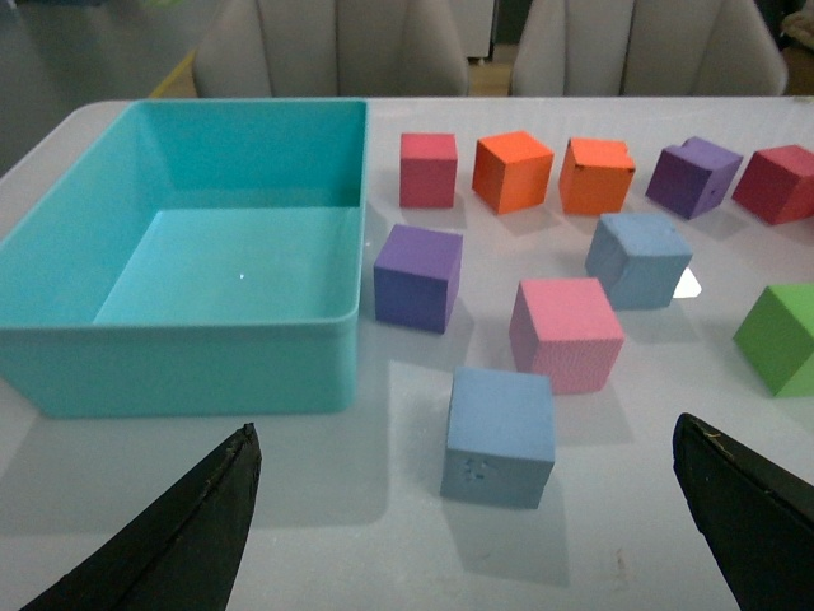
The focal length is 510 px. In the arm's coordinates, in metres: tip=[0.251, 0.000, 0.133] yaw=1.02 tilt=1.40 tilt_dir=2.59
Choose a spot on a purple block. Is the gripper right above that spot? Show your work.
Purple block: pixel (416, 267)
Spot straight below the gripper: below the picture
Offset right in the picture ≈ 0.005 m
Offset up in the picture ≈ 0.252 m
Picture right, in the arm's axes = (cos(yaw), sin(yaw)) = (cos(1.02), sin(1.02)) = (0.523, 0.852)
Picture up, in the arm's axes = (-sin(yaw), cos(yaw)) = (-0.852, 0.523)
Move = offset right × picture right + offset up × picture up = 0.005 × (0.523, 0.852) + 0.252 × (-0.852, 0.523) = (-0.212, 0.136) m
Target = tip + move = (0.251, 0.000) + (-0.212, 0.136) = (0.039, 0.136) m
Length of the move = √((-0.212)² + 0.136²) = 0.252 m
Lined up (within 0.02 m)? 0.252 ≥ 0.02, so no
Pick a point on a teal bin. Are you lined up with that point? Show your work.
Teal bin: pixel (179, 279)
Spot straight below the gripper: below the picture
Offset right in the picture ≈ -0.209 m
Offset up in the picture ≈ 0.313 m
Picture right, in the arm's axes = (cos(yaw), sin(yaw)) = (cos(1.02), sin(1.02)) = (0.523, 0.852)
Picture up, in the arm's axes = (-sin(yaw), cos(yaw)) = (-0.852, 0.523)
Move = offset right × picture right + offset up × picture up = -0.209 × (0.523, 0.852) + 0.313 × (-0.852, 0.523) = (-0.376, -0.014) m
Target = tip + move = (0.251, 0.000) + (-0.376, -0.014) = (-0.125, -0.014) m
Length of the move = √((-0.376)² + (-0.014)²) = 0.376 m
Lined up (within 0.02 m)? 0.376 ≥ 0.02, so no
